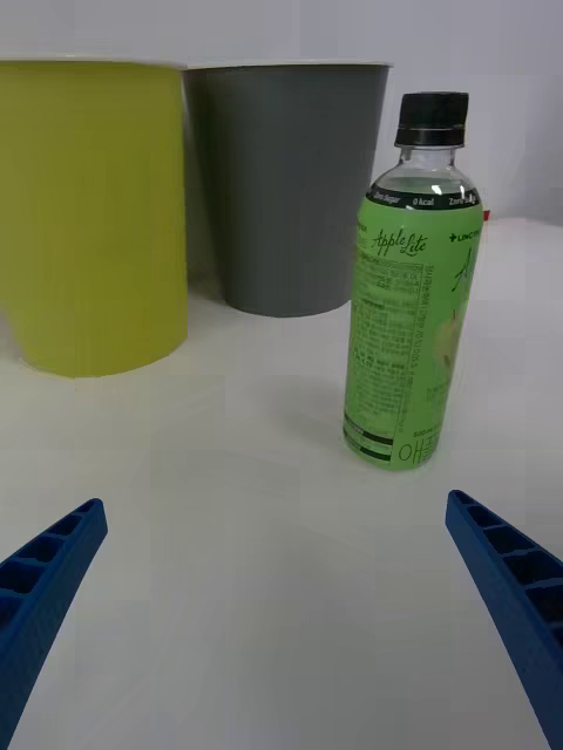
Query: What's the span of the bottle along its longest direction?
[A] 41 cm [B] 20 cm [C] 168 cm [D] 83 cm
Result: [B]
Query: how wide the bottle is?
[A] 1 cm [B] 3 cm [C] 2 cm [D] 6 cm
Result: [D]
Query: For this image, determine the depth of the bottle.
[A] 57 cm [B] 23 cm [C] 15 cm [D] 37 cm
Result: [B]
Query: Please give distance of the bottle at (411, 312) from the cap at (433, 120).
[A] 19 cm [B] 13 cm [C] 9 cm
Result: [C]
